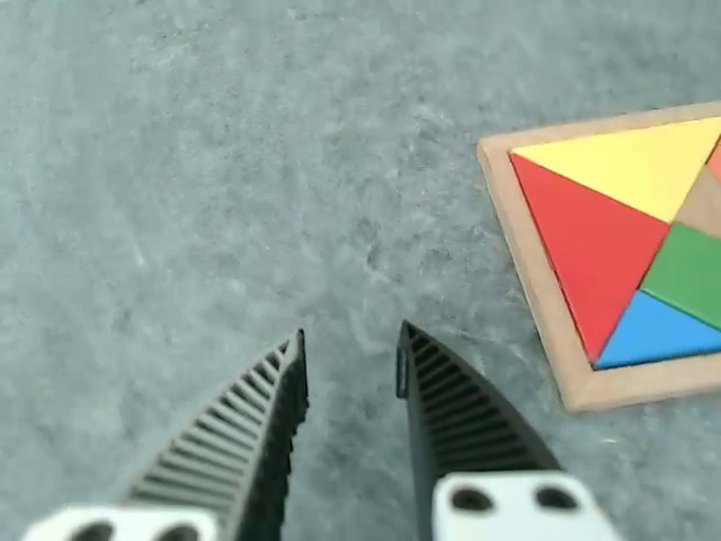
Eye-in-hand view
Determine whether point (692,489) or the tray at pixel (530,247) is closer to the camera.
That's point (692,489).

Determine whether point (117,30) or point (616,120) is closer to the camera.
That's point (616,120).

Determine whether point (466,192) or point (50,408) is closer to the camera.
That's point (50,408).

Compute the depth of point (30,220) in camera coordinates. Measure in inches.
Depth: 8.4 inches.

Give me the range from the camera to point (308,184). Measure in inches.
I'd estimate 8.5 inches.

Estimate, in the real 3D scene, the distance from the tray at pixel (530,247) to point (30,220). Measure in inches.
8.0 inches or so.

